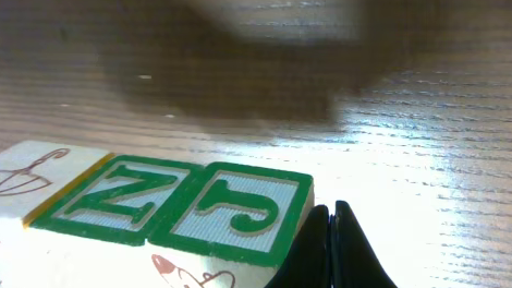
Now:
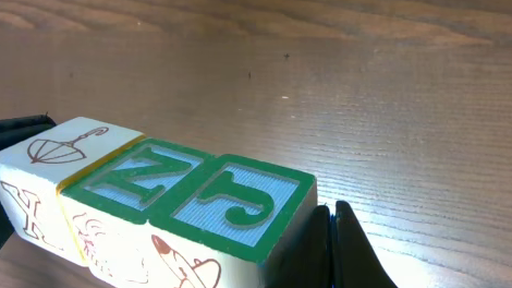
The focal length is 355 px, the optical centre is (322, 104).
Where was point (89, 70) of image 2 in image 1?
out of view
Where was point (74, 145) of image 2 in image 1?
moved
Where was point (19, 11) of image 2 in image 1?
out of view
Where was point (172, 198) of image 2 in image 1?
on the gripper
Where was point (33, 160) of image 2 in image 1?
moved
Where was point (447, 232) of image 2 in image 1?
out of view
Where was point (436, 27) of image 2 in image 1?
out of view
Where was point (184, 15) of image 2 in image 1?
out of view
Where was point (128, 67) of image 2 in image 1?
out of view
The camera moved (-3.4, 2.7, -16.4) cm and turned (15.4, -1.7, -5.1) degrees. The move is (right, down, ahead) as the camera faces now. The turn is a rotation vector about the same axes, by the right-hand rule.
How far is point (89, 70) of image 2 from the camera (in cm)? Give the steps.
Match in image 1: out of view, so can't triangulate
Estimated depth ≈ 35.3 cm
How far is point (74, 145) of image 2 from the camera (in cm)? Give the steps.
Match in image 1: it moved, so can't triangulate
Estimated depth ≈ 10.2 cm
